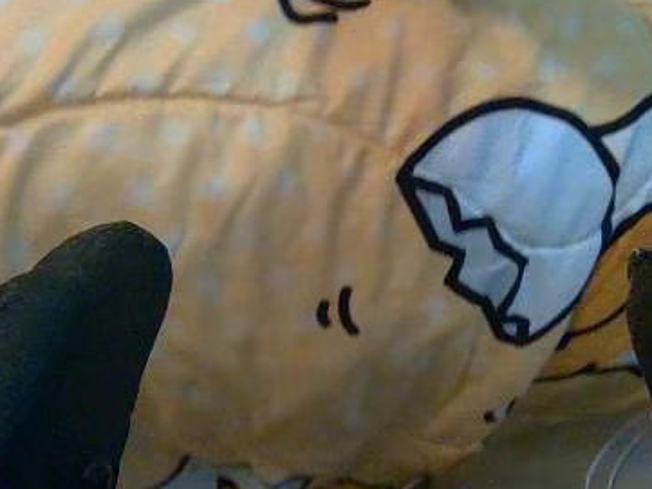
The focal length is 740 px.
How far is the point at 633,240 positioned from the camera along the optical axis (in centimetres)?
36.0

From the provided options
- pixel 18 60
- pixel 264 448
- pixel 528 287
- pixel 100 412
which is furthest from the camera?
pixel 264 448

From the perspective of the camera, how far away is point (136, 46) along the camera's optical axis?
29.5cm

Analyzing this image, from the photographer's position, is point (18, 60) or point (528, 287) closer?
point (18, 60)

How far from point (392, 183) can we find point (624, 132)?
115mm

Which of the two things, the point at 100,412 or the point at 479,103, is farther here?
the point at 479,103

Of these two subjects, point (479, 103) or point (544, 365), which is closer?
point (479, 103)

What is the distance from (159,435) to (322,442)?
0.090 metres

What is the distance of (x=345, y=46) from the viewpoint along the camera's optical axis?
1.048ft

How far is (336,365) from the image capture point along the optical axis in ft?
1.152

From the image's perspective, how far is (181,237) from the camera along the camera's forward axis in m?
0.305

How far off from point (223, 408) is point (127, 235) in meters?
0.291

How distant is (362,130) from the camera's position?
317 millimetres

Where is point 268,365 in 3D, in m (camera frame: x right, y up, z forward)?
(-0.027, -0.056, 0.346)

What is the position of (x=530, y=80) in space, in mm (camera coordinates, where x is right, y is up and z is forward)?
(93, 75, 333)

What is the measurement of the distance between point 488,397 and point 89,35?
0.269 m

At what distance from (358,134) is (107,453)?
0.811 feet

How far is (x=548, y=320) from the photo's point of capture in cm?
36.7

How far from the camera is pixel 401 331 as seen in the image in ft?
1.137

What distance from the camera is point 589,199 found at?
0.343 metres

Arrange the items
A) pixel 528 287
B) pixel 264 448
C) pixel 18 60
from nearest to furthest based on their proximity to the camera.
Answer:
pixel 18 60 → pixel 528 287 → pixel 264 448

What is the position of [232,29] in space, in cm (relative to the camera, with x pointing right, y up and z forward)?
(-4.0, 9.1, 30.8)

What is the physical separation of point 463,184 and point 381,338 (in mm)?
80
